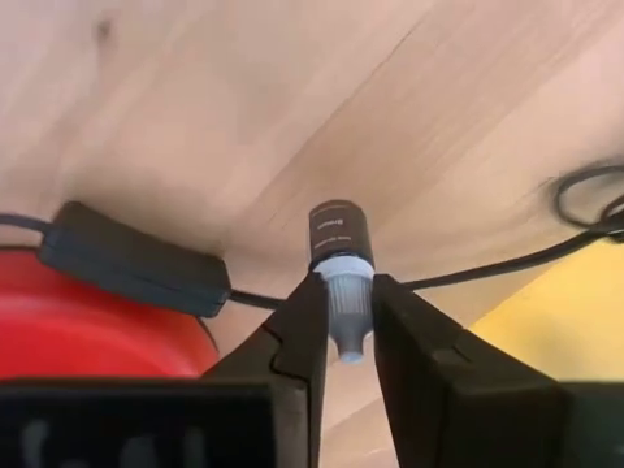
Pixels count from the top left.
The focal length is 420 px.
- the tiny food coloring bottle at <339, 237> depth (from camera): 111 millimeters
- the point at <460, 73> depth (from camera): 127 millimeters
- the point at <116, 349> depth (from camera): 143 millimeters
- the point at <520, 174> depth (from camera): 154 millimeters
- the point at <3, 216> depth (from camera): 135 millimeters
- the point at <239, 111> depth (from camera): 126 millimeters
